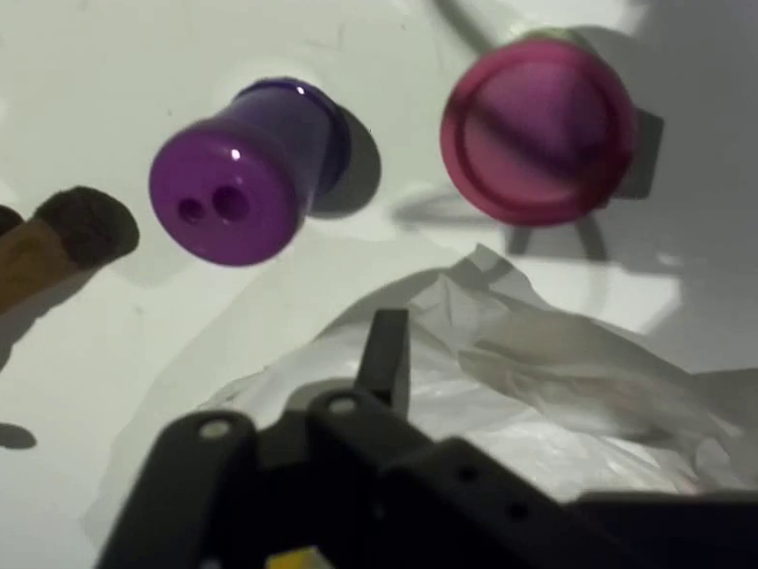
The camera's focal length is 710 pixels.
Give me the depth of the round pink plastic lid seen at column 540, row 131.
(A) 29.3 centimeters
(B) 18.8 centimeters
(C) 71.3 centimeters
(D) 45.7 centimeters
B
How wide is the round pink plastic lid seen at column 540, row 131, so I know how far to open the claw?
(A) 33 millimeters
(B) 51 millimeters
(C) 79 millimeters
B
